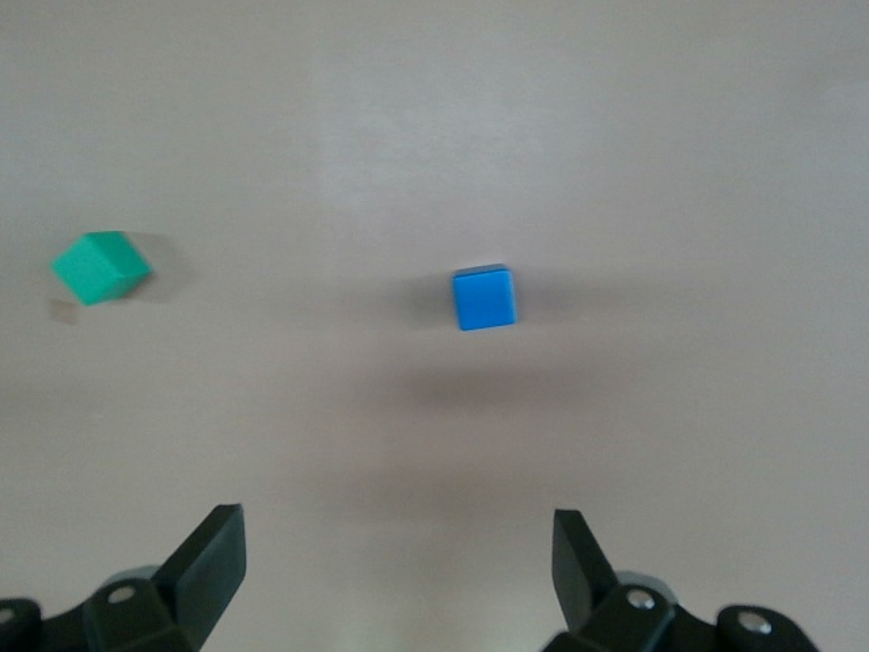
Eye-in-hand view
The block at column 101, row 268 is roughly 67 mm across.
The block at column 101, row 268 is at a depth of 474 mm.
